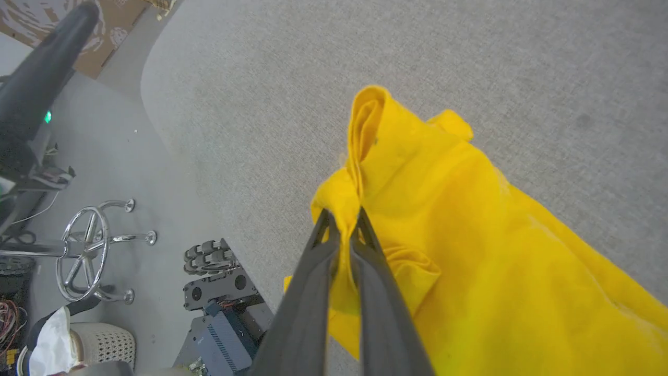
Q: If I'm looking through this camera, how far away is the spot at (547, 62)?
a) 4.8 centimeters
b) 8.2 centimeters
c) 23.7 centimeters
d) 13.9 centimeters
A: d
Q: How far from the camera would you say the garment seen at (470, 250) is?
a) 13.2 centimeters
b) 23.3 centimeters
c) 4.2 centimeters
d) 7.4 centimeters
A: a
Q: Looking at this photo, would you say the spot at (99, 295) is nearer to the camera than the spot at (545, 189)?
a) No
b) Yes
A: a
